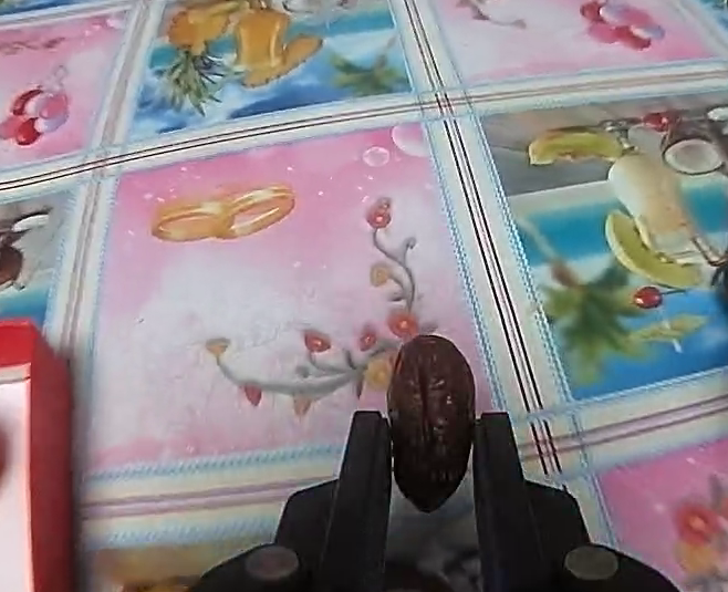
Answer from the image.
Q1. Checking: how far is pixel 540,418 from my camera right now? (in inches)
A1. 7.4 inches.

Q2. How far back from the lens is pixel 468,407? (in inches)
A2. 4.9 inches.

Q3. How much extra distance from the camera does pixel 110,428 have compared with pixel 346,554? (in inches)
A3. 4.4 inches.

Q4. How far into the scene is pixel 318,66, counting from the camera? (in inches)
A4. 11.8 inches.

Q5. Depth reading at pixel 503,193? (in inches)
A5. 9.4 inches.

